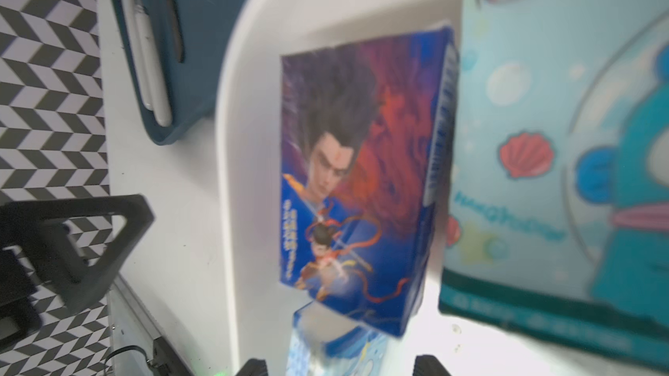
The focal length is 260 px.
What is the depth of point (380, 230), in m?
0.071
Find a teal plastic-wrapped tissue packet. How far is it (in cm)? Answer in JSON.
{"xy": [565, 228], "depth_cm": 5.1}
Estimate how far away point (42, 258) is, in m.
0.136
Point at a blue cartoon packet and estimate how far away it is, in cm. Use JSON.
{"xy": [368, 94], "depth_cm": 7.0}
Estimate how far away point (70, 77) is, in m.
0.364
